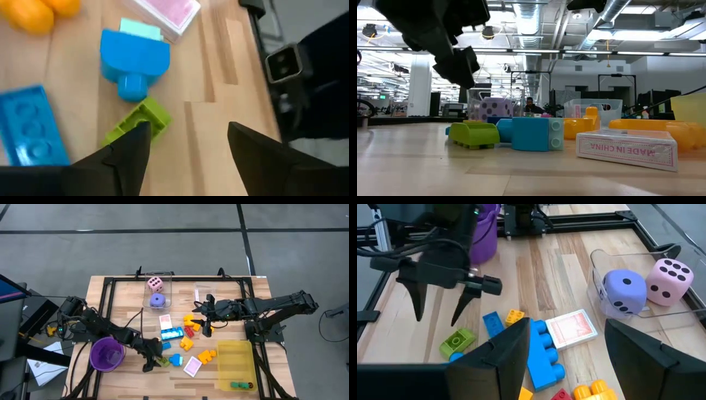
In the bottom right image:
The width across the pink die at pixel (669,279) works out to 8cm.
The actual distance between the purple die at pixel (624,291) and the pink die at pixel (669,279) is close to 11cm.
